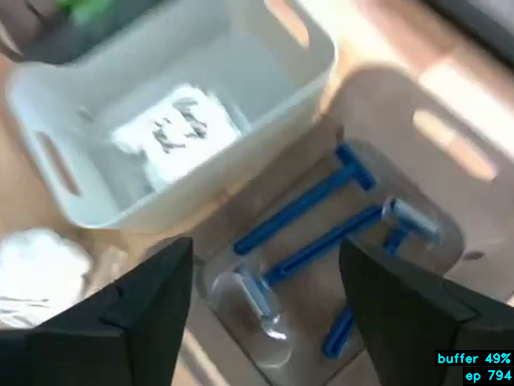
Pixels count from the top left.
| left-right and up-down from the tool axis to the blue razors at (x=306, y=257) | Right by 1 in, down by 3 in. |
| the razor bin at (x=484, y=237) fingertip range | 7 in. |
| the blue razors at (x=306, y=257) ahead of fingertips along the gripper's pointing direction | 5 in. |
